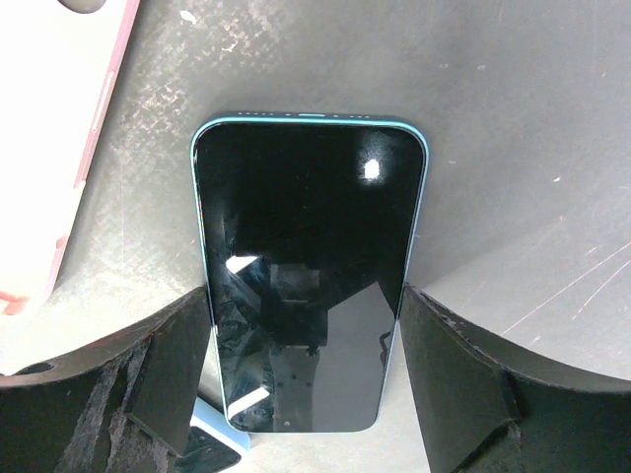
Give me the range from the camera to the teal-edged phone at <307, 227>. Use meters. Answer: I'd say 0.129 meters.
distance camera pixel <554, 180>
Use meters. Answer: Somewhere near 0.127 meters.
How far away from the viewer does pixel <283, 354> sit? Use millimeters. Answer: 159 millimeters or so.
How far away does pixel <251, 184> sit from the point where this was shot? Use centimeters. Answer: 12.0 centimeters.
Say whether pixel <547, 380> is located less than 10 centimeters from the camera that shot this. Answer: Yes.
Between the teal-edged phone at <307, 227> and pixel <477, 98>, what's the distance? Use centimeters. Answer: I'd say 6.5 centimeters.
